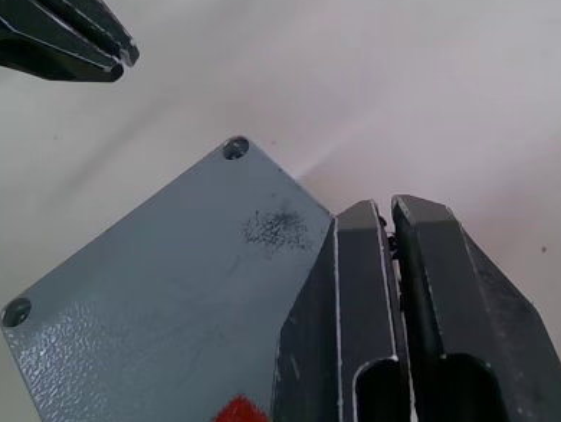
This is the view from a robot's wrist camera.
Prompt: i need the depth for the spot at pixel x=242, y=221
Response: 136 millimeters.

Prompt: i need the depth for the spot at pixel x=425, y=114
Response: 211 millimeters.

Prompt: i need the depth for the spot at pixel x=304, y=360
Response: 64 millimeters.

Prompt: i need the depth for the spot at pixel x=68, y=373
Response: 124 millimeters.

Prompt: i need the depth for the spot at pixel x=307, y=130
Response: 223 millimeters.

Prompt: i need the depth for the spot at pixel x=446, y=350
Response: 60 millimeters.

